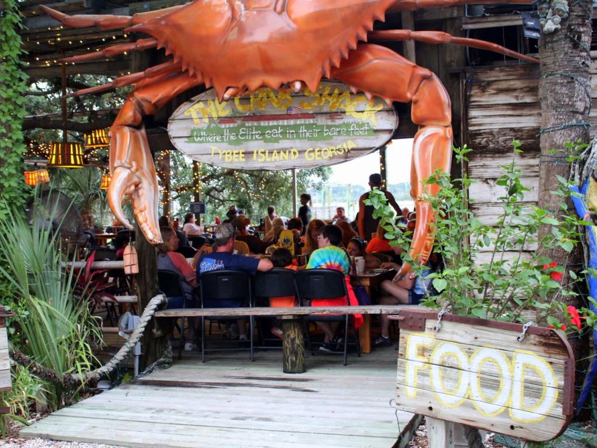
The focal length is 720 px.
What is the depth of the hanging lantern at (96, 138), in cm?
1021.9
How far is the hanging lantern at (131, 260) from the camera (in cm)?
619.5
